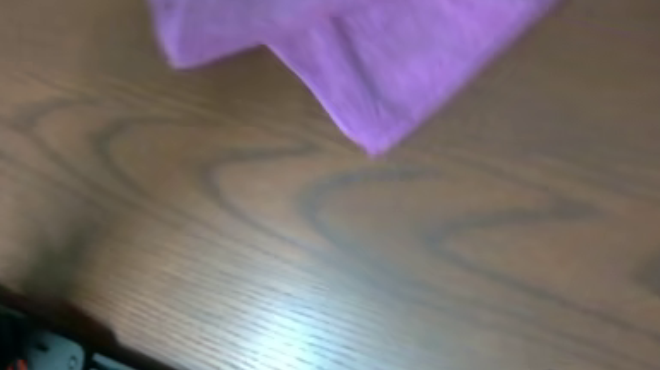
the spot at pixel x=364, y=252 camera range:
15.9in.
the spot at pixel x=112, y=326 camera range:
18.6in.
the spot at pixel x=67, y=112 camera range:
20.1in.
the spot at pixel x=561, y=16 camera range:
14.9in.
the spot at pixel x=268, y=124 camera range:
17.4in.
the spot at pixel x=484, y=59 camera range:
15.3in.
